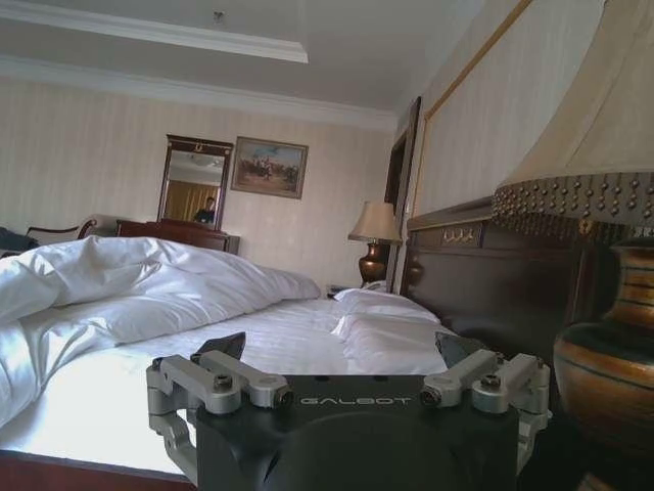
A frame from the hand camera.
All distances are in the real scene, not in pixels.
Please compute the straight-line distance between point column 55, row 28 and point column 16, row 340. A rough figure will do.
3.8 m
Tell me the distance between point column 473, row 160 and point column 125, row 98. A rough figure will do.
4.0 m
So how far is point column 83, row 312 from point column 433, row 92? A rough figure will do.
2.6 m
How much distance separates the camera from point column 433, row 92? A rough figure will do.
2.8 m
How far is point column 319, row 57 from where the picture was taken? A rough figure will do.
3.4 m
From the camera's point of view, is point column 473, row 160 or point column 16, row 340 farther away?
point column 473, row 160
